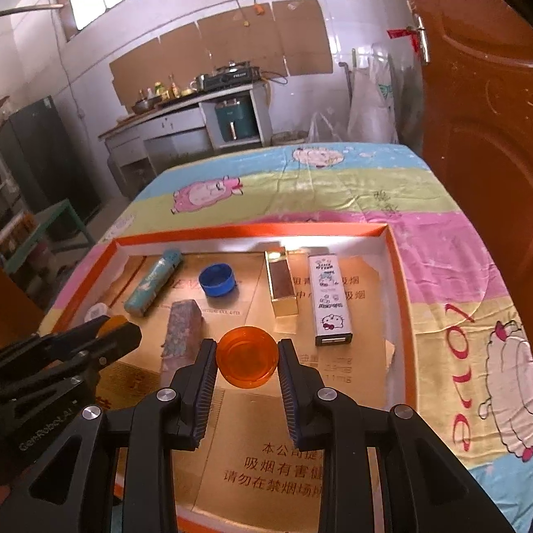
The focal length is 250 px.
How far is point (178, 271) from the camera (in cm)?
25.0
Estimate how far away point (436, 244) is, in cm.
19.8
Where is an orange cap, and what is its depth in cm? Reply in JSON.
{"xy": [248, 354], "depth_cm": 12.2}
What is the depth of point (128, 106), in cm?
167.4
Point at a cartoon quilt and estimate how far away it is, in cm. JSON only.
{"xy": [375, 180], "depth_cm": 29.8}
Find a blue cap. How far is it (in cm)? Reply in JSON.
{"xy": [216, 278], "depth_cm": 21.9}
